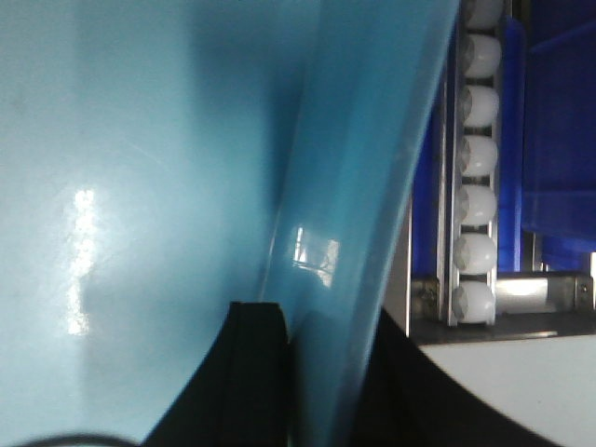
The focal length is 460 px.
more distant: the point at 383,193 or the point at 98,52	The point at 98,52
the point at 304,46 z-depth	18.3 centimetres
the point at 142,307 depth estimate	18.2 centimetres
